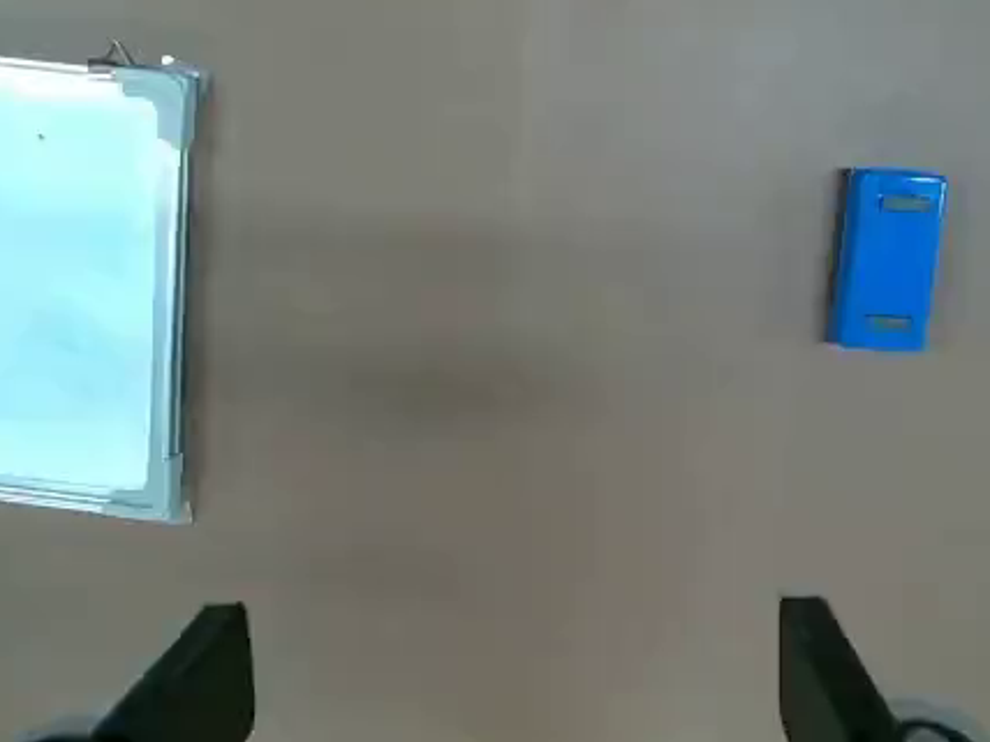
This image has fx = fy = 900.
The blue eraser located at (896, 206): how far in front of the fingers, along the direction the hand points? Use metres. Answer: Roughly 0.382m ahead of the tips.
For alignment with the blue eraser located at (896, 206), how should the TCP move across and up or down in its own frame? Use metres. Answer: Move the gripper 0.198m to the right and 0.060m up.
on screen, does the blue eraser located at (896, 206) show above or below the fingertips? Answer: In the photo, the blue eraser located at (896, 206) is above the fingertips.
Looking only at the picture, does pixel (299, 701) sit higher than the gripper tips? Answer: No.
